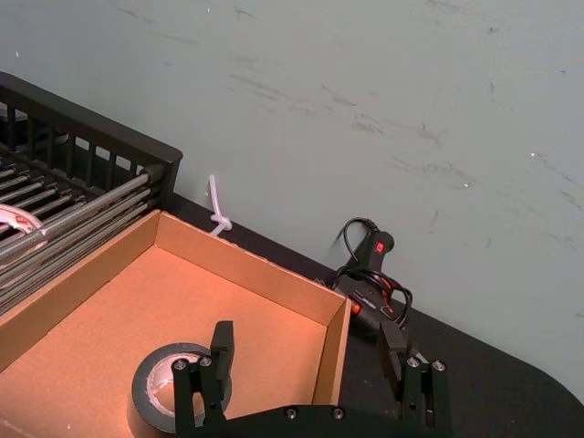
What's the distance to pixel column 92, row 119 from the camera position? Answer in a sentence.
From the viewpoint of this photo, pixel column 92, row 119 is 33.5 cm away.
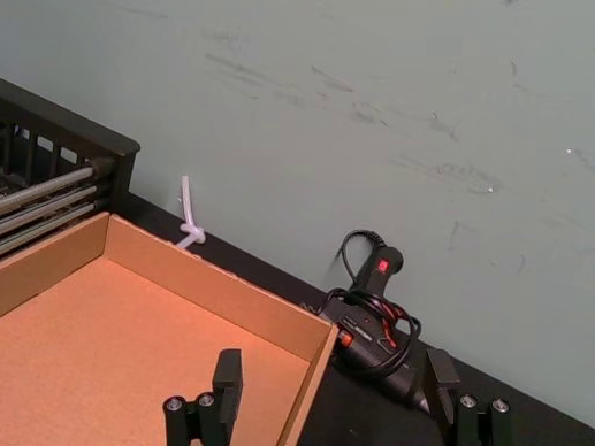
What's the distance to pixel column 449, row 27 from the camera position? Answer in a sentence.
From the viewpoint of this photo, pixel column 449, row 27 is 32.9 cm away.
